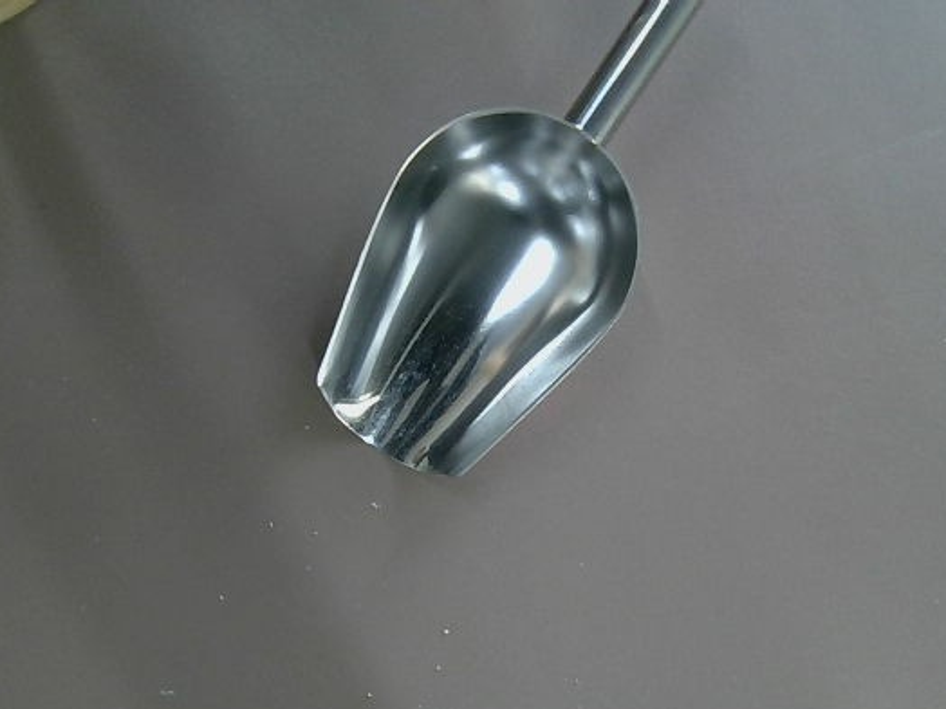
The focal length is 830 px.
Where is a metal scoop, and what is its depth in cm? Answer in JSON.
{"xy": [495, 271], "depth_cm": 32.1}
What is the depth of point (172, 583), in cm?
34.9
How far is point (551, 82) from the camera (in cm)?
34.3
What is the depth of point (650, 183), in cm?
34.8
